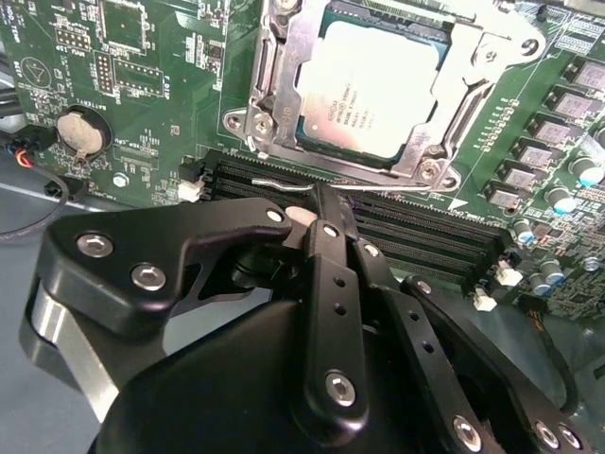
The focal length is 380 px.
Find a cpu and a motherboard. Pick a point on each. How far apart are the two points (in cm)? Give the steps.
Cpu: pixel (369, 90), depth ≈ 13.3 cm
Motherboard: pixel (124, 95), depth ≈ 15.6 cm
Gap in the image plane ≈ 9.9 cm
Depth gap = 15.6 − 13.3 = 2.3 cm
Total distance = √(gap in the image plane² + depth gap²) = √(9.9² + 2.3²) = 10.2 cm
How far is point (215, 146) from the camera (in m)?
0.166
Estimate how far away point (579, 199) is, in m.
0.158
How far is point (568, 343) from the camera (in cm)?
19.7
